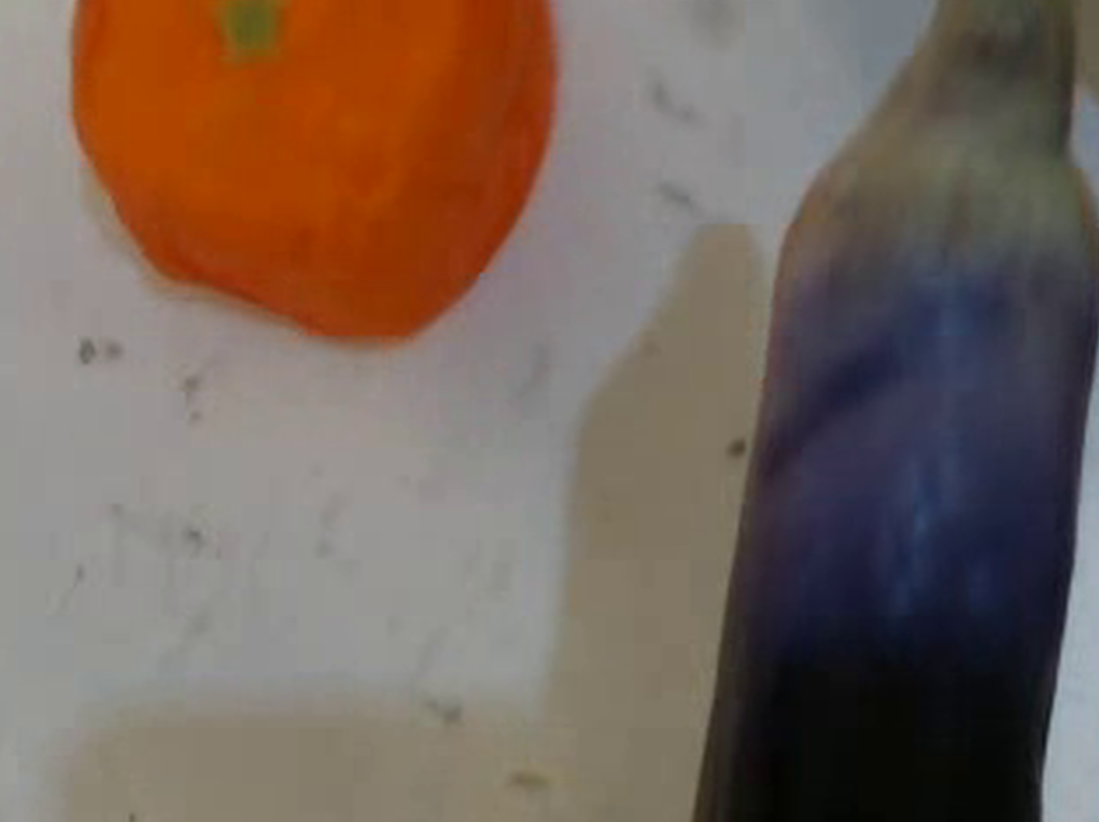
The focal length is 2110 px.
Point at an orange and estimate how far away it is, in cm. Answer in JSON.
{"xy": [316, 99], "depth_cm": 26.3}
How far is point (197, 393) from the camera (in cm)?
31.4
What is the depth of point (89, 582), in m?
0.32
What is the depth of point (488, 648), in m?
0.31
